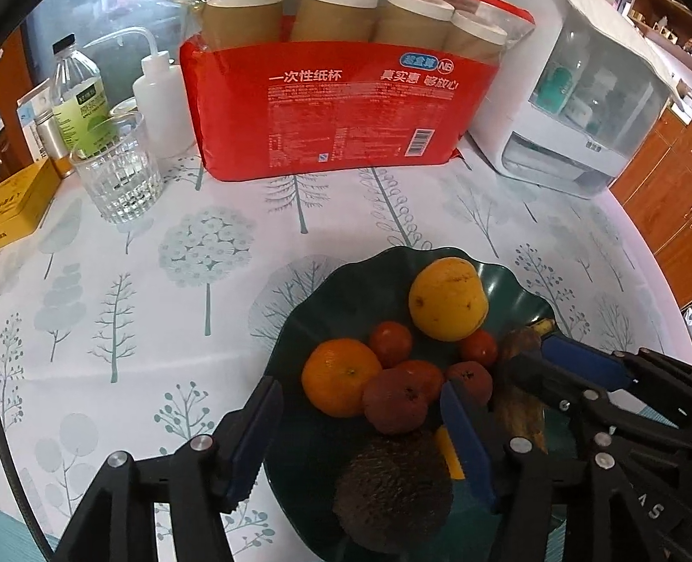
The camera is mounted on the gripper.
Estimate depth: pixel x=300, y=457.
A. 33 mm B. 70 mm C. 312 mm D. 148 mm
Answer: D.
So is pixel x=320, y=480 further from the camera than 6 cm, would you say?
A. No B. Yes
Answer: B.
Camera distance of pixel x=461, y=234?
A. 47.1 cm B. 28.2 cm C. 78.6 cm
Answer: B.
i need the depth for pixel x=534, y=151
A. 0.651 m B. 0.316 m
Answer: B.
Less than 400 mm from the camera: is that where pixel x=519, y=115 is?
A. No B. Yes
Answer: B.
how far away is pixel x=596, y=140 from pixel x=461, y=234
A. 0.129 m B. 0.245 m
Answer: B.
